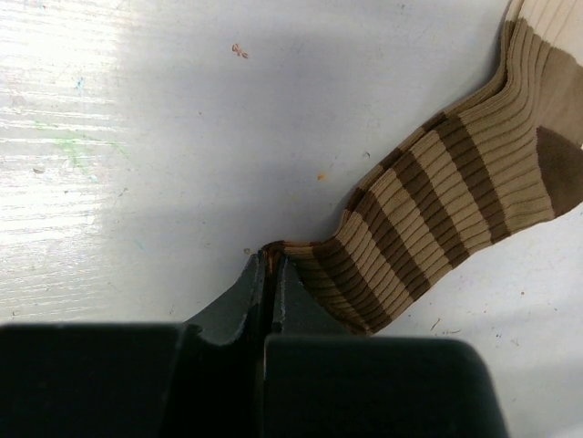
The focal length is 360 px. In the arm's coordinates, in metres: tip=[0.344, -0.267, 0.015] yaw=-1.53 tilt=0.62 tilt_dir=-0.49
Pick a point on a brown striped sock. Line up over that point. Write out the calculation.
Brown striped sock: at (496, 171)
Going straight down, the gripper lands at: (273, 260)
Gap right in the image ≈ 0.099 m
Gap up in the image ≈ 0.036 m
Image right, in the arm's axes = (cos(yaw), sin(yaw)) = (cos(-1.53), sin(-1.53)) = (0.041, -0.999)
Image up, in the arm's axes = (-sin(yaw), cos(yaw)) = (0.999, 0.041)
Move = gap right · image right + gap up · image up = 0.099 · (0.041, -0.999) + 0.036 · (0.999, 0.041) = (0.040, -0.097) m
Goal = tip + move = (0.344, -0.267) + (0.040, -0.097) = (0.384, -0.364) m
Distance to move = √(0.040² + (-0.097)²) = 0.105 m
Lined up before the move (within 0.02 m)? 0.105 ≥ 0.02, so no
